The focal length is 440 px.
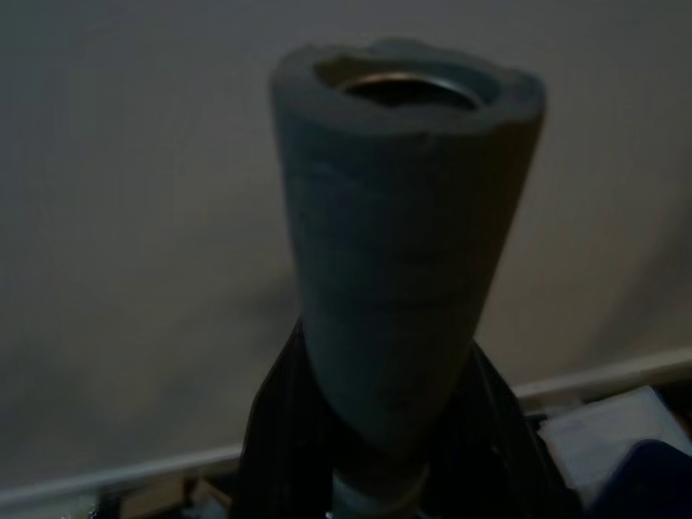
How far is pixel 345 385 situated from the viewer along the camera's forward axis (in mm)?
64

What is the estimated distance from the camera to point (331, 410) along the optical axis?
6.8 centimetres

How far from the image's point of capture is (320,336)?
6.3 centimetres

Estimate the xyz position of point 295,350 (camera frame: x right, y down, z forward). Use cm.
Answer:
(-0.9, 1.6, 7.2)

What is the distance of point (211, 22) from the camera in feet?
0.769

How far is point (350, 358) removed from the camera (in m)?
0.061

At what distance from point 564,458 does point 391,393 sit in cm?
69.7

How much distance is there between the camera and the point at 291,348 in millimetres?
73

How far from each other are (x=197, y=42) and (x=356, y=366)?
23.9 cm

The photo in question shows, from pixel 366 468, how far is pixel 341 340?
0.088 ft

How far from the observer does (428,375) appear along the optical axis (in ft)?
0.204

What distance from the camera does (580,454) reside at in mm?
631

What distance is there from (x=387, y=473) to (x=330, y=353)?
1.05 inches

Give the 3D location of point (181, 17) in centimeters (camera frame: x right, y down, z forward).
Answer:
(-8.9, -12.4, 23.1)

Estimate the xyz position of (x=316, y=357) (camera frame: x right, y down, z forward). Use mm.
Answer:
(-5, 16, 67)

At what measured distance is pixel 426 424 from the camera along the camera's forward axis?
0.225 feet
